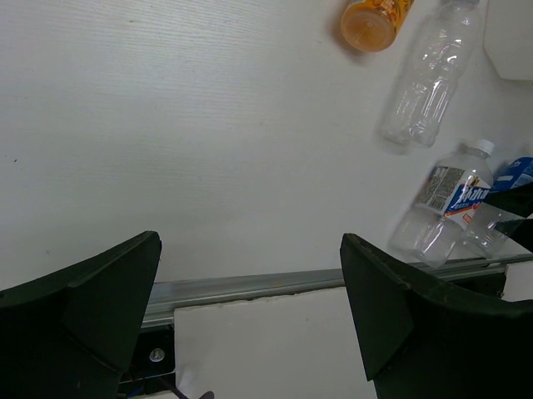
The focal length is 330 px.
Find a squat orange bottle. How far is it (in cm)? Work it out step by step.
Position in the image: (371, 22)
Edge pixels: (341, 26), (400, 26)
Size in the image = 400 - 341 = 59 px
Real size ≈ 6.4 cm
Depth = focal length · real size / size in the image = 330 · 6.4 / 59 = 35.8 cm
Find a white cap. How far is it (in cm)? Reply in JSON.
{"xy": [481, 145], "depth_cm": 46.8}
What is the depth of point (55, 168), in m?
0.340
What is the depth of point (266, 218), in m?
0.431
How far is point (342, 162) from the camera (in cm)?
44.5
